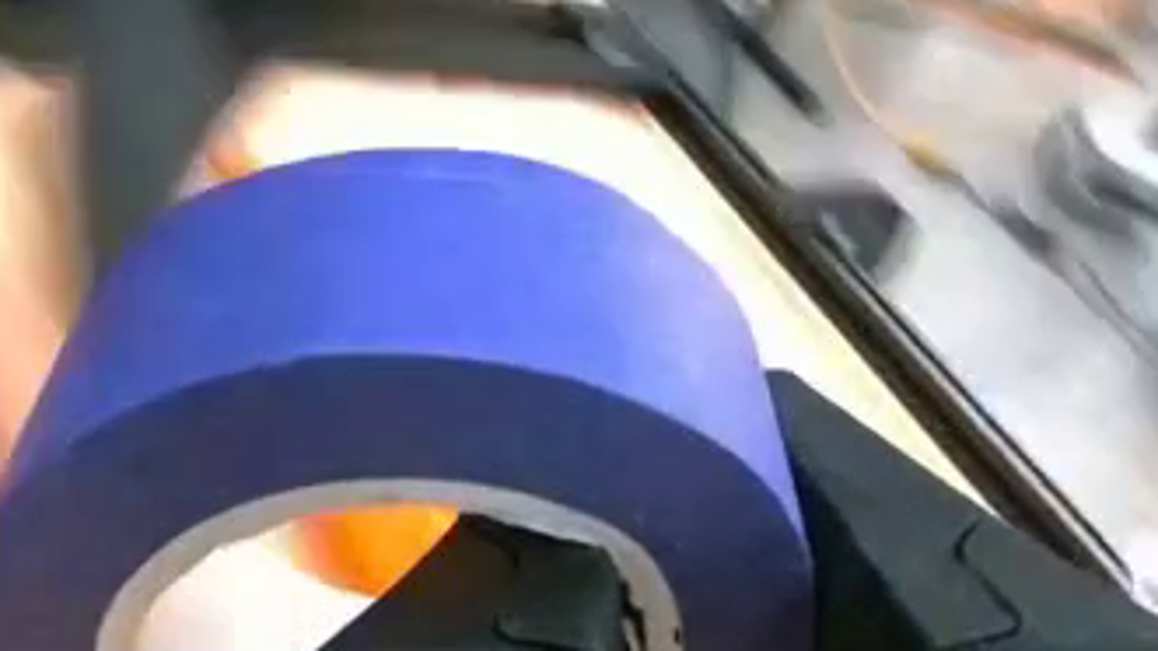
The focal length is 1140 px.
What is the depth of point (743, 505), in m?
0.069
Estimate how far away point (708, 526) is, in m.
0.069
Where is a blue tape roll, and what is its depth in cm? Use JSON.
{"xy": [404, 323], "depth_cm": 6.4}
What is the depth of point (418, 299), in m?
0.066
